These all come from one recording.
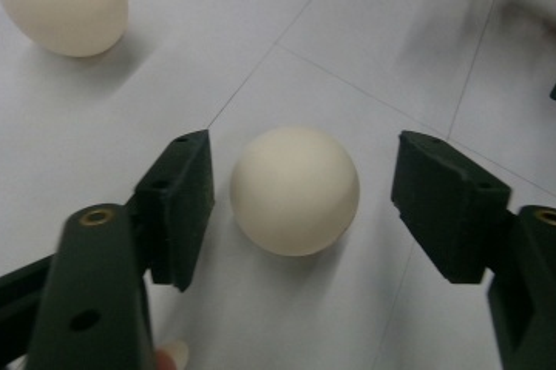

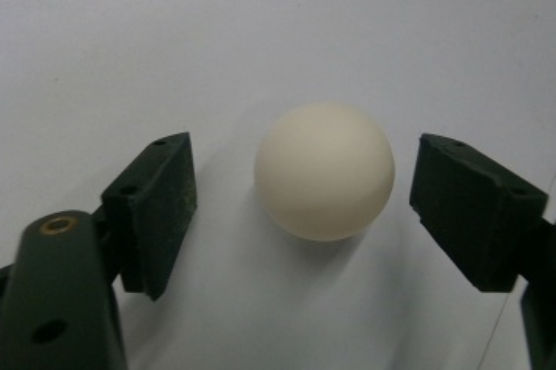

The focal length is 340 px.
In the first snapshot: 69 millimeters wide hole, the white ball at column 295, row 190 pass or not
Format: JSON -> {"value": true}
